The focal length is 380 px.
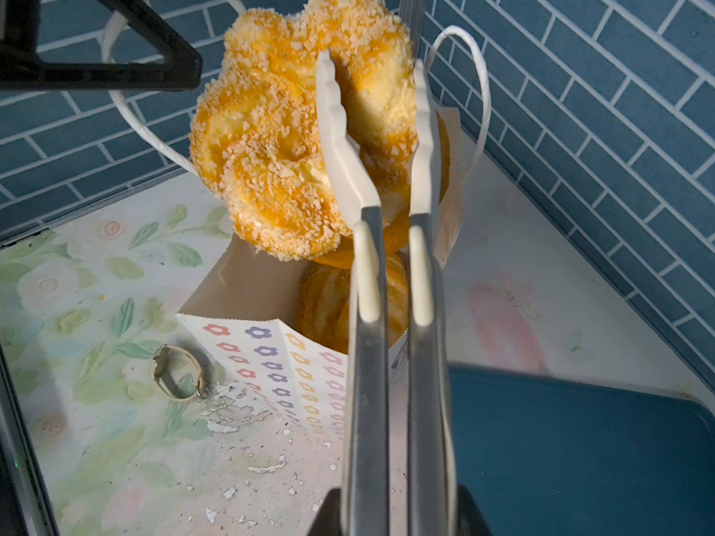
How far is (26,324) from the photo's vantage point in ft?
1.64

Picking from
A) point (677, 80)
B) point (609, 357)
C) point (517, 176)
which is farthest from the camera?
point (517, 176)

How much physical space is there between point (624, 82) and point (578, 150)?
105 millimetres

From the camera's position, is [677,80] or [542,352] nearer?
[677,80]

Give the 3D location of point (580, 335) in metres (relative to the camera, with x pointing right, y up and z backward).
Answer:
(0.313, -0.089, -0.507)

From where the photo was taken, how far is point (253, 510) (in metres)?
0.41

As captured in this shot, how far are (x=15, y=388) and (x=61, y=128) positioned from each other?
1.000 ft

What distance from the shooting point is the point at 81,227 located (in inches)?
22.27

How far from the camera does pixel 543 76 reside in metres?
0.54

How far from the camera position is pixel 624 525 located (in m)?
0.39

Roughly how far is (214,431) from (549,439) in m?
0.39

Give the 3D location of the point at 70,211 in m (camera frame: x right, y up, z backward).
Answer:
(-0.431, 0.078, -0.631)

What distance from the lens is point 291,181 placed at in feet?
0.57

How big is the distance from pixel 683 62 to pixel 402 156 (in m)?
0.42

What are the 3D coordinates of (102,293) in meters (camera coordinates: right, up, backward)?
(-0.321, -0.032, -0.520)

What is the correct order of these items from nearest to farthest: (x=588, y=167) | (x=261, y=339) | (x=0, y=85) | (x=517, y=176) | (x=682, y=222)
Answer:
(x=0, y=85) → (x=261, y=339) → (x=682, y=222) → (x=588, y=167) → (x=517, y=176)

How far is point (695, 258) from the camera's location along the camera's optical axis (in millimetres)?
446

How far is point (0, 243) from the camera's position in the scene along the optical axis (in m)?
0.60

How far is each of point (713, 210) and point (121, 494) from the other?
0.71 meters

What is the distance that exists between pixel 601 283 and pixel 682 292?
0.10 metres

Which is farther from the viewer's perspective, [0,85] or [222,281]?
[222,281]

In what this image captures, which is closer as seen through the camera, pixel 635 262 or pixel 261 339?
pixel 261 339

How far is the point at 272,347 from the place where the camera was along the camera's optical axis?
0.787ft
